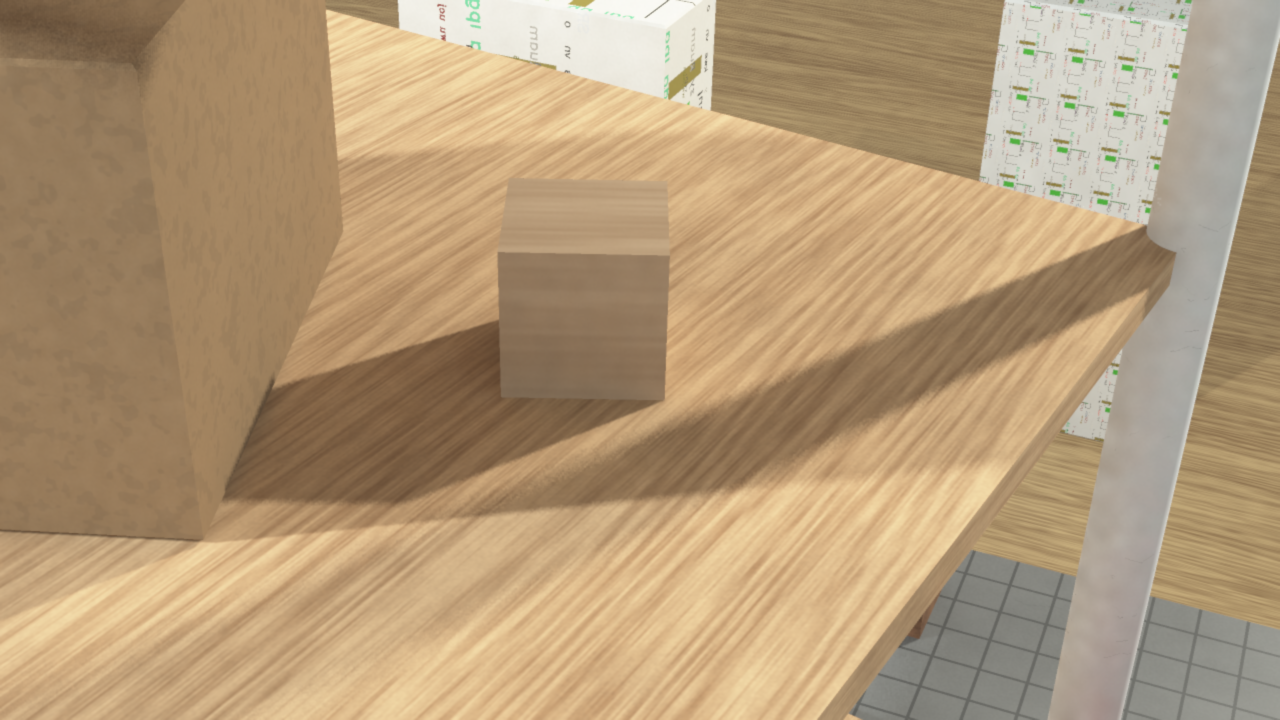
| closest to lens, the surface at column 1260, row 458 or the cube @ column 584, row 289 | cube @ column 584, row 289 |
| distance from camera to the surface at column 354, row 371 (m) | 0.309 |
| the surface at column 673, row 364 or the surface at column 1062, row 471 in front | surface at column 673, row 364 |
